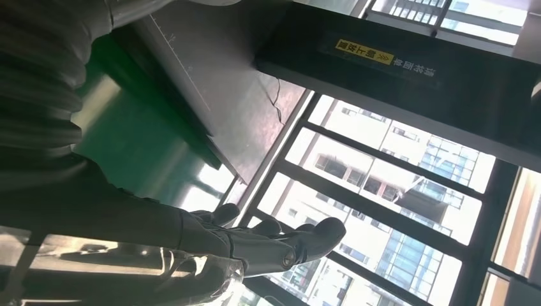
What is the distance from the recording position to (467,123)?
0.32 meters

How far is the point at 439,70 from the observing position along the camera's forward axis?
35.1 centimetres

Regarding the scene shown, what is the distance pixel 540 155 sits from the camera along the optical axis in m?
0.29

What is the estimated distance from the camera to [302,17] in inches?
16.49

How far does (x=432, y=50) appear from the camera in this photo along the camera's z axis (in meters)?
0.36

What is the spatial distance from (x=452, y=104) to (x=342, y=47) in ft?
0.53

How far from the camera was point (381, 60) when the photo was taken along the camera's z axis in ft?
1.23

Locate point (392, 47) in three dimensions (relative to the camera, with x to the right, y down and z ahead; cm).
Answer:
(17.1, -15.2, 37.9)

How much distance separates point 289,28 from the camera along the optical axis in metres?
0.41

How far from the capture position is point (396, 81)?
35.9 cm

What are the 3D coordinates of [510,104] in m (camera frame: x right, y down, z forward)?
(0.281, -0.061, 0.318)

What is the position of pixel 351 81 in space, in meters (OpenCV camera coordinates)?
(0.111, -0.103, 0.373)

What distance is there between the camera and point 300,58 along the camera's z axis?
397mm

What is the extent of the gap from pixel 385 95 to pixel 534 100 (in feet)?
0.53
